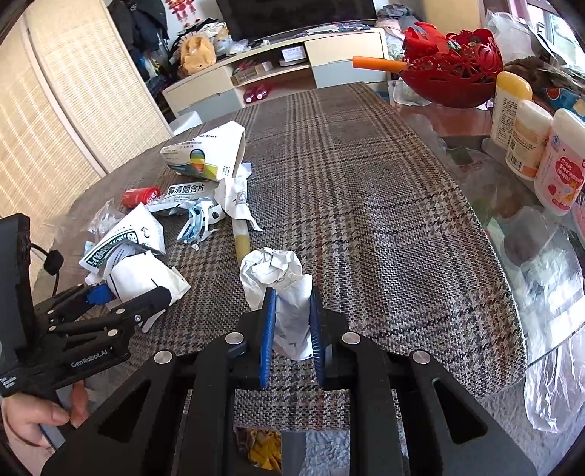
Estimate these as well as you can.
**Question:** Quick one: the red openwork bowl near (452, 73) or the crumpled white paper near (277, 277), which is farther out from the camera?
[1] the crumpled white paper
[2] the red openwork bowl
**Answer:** 2

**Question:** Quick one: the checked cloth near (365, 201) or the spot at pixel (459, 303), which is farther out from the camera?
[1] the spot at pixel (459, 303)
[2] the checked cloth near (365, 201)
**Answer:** 2

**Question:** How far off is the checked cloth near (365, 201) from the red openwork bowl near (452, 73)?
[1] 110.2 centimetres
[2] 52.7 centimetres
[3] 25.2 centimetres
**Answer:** 3

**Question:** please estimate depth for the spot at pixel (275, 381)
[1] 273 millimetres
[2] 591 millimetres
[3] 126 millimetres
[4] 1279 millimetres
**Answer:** 3

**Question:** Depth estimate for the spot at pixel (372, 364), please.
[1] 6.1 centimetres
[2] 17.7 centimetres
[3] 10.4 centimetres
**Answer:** 1

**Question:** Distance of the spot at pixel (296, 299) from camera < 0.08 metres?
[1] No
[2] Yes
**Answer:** 1

